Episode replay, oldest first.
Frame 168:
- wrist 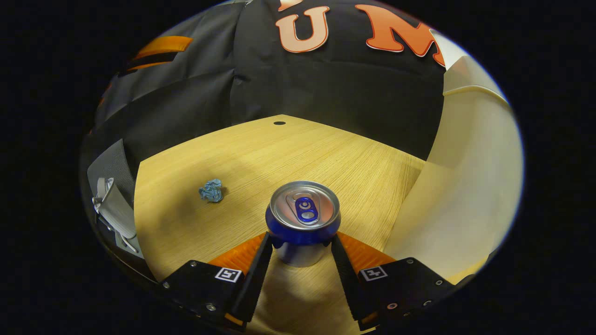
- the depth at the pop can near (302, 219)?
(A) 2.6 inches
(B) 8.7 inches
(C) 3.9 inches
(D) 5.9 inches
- C
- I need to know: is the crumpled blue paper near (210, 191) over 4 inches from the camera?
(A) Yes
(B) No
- A
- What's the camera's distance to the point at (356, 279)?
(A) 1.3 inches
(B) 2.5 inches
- B
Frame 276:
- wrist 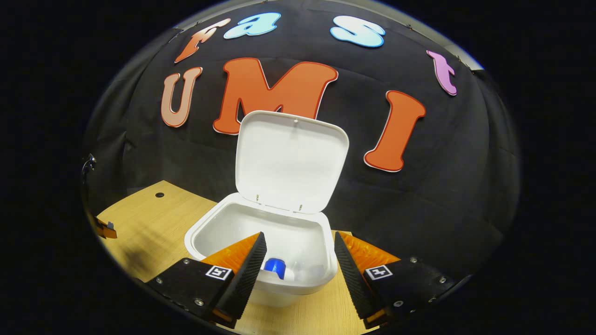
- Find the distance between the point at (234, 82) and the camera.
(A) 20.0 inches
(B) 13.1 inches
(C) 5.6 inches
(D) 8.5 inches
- B
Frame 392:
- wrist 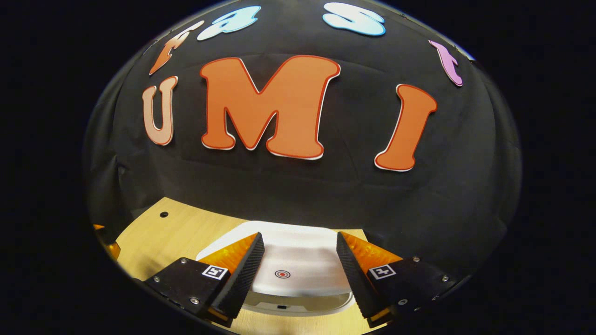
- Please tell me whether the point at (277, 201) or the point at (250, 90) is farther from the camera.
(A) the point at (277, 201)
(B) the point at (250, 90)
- A
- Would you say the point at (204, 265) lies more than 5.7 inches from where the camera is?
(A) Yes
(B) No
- B
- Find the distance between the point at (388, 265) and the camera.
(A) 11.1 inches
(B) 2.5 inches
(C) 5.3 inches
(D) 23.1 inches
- B
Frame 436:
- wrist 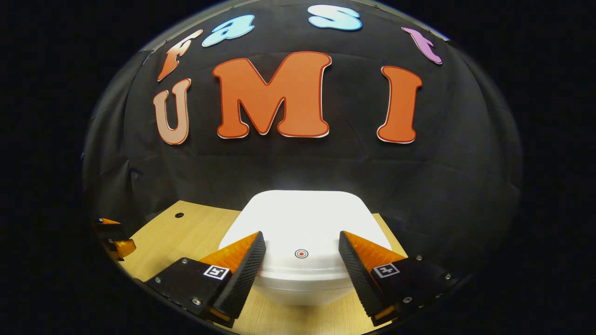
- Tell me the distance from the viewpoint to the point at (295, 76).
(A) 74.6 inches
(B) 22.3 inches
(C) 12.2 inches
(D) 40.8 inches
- C
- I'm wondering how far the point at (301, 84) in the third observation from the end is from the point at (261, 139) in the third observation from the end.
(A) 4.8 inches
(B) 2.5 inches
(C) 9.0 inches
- C
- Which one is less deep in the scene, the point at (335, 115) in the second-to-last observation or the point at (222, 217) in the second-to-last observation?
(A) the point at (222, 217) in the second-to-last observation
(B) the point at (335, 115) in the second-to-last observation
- B
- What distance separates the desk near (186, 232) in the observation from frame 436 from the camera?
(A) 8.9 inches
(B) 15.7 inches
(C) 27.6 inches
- B
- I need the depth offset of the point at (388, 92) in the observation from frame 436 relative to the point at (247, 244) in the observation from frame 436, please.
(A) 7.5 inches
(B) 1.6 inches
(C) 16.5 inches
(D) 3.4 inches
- A
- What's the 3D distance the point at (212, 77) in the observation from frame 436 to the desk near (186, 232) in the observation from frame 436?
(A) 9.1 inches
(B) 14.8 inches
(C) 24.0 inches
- C
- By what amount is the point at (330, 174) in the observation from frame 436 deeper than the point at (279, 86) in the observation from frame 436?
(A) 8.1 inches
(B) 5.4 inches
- B
